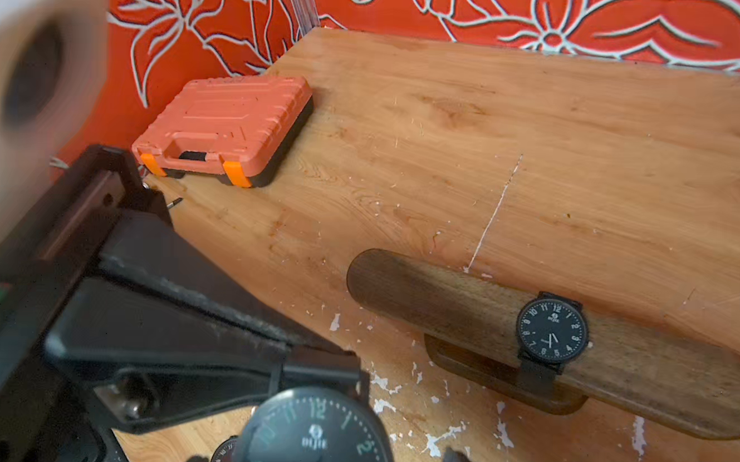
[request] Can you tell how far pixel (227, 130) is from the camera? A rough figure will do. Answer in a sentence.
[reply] It's about 465mm away.
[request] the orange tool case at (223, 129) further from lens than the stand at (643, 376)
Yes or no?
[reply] Yes
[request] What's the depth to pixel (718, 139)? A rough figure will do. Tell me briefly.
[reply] 430mm or so.
